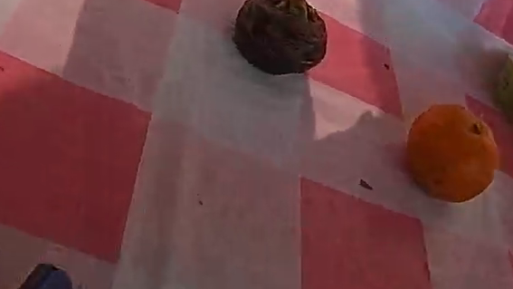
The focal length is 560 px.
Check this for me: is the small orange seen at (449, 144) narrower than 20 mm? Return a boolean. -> False
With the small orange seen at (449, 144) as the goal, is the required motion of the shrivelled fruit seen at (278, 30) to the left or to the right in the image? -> Right.
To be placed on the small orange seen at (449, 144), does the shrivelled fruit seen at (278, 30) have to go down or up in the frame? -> Down.
